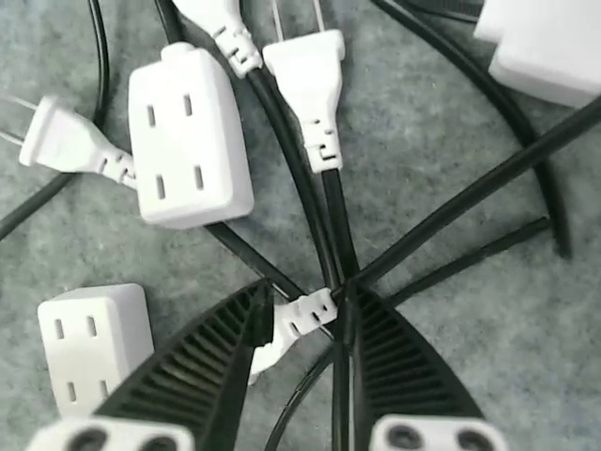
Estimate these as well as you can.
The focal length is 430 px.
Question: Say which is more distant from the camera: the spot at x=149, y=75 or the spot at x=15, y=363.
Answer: The spot at x=15, y=363

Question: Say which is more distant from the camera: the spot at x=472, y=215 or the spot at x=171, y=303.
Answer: The spot at x=171, y=303

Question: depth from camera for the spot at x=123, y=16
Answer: About 15.0 centimeters

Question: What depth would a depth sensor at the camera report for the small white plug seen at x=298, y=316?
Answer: About 14.5 centimeters

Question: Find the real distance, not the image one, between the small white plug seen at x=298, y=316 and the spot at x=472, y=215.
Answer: About 6.6 centimeters

